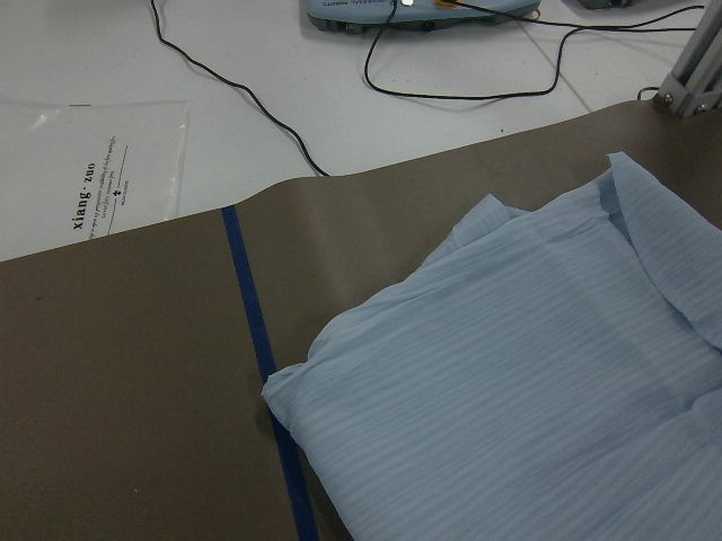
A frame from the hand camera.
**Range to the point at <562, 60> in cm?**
63.9 cm

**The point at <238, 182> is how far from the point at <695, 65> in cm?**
41.2 cm

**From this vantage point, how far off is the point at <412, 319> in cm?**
33.1 cm

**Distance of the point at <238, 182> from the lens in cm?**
53.9 cm

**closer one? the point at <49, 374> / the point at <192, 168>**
the point at <49, 374>

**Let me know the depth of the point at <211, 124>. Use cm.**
58.4 cm

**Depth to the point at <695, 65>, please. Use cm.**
39.9 cm

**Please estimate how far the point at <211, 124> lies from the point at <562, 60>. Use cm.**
42.6 cm

